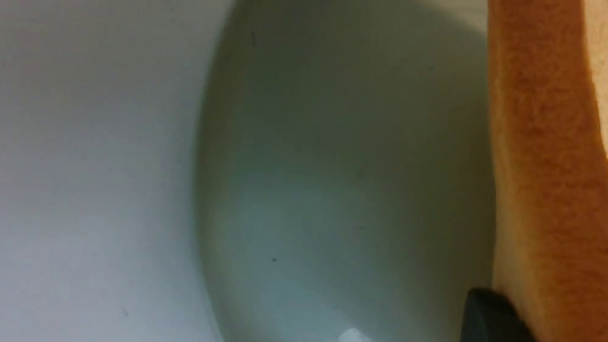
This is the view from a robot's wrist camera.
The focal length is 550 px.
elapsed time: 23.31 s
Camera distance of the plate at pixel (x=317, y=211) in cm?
16.0 centimetres
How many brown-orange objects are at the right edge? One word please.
One
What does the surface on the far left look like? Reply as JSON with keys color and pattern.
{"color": "whitish grey", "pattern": "plain with a few small specks"}
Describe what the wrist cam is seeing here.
A blurry close-up of a pale grey-green, smooth round surface with a rim, like a plate or shallow dish, next to a lighter whitish area on the left. A brown-orange object with a paler side takes up the right edge, with something black at its lower end. There are a few small dark specks on the pale surfaces.
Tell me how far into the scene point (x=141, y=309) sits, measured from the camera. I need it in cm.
14.4 centimetres
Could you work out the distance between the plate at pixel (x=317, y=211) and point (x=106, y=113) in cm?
6.3 centimetres
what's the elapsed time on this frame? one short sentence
The elapsed time is 23.31 s.
